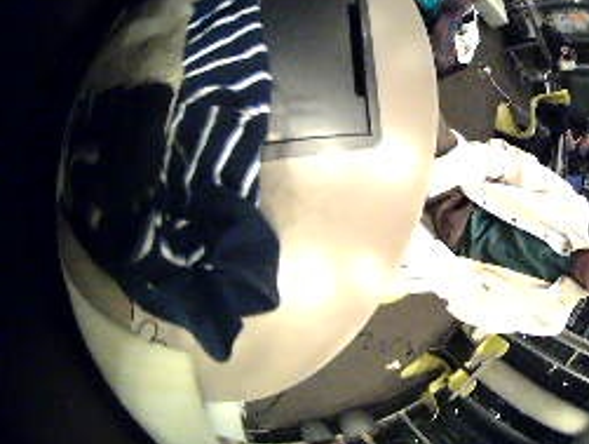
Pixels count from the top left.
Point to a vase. I can't see the vase here.
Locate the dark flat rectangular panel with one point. (315, 57)
